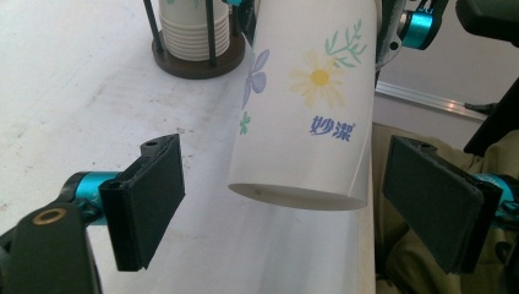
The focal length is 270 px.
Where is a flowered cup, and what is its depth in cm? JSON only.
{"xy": [300, 164], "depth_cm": 8.7}
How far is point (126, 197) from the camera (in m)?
0.069
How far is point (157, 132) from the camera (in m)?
0.243
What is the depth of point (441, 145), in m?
0.361
